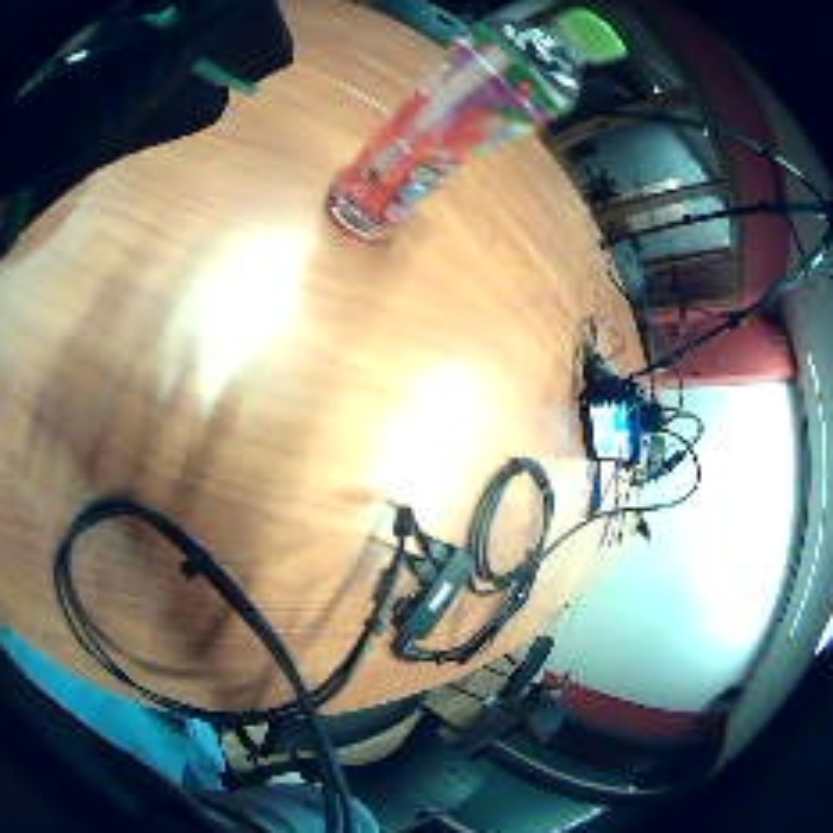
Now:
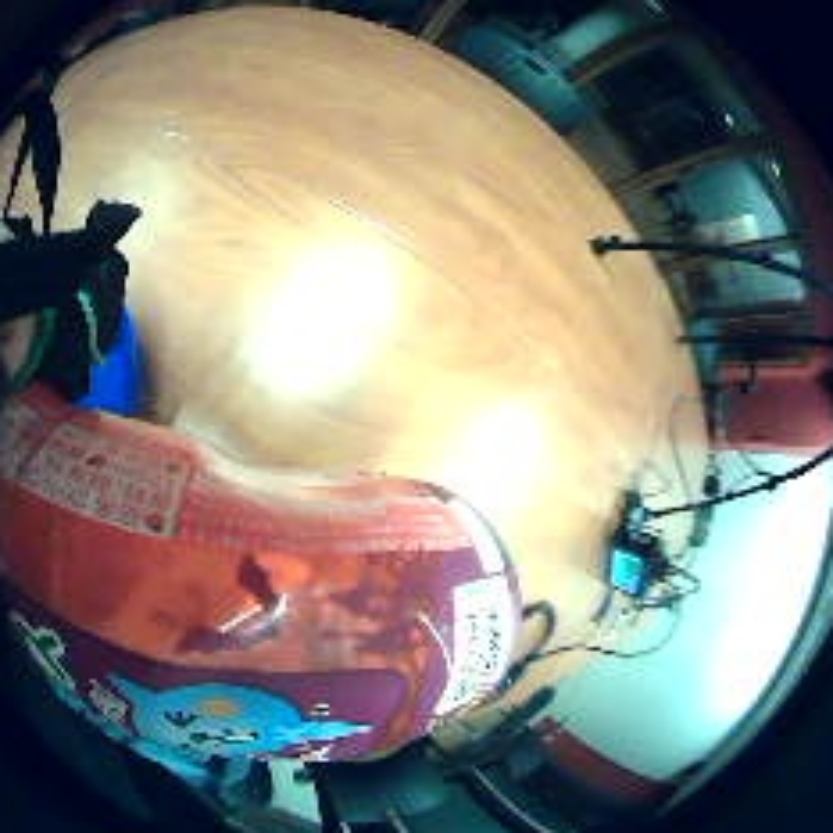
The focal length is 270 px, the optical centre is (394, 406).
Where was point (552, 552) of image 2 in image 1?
[527, 386]
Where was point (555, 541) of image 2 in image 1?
[527, 372]
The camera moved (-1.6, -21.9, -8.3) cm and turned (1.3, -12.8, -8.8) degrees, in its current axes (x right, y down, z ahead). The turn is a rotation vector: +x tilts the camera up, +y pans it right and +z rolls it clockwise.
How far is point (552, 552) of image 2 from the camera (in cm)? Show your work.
In image 1: (527, 386)
Lens distortion: too large to triangulate
Depth: about 35.6 cm
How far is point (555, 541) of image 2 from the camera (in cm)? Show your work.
In image 1: (527, 372)
Lens distortion: too large to triangulate
Depth: about 35.8 cm
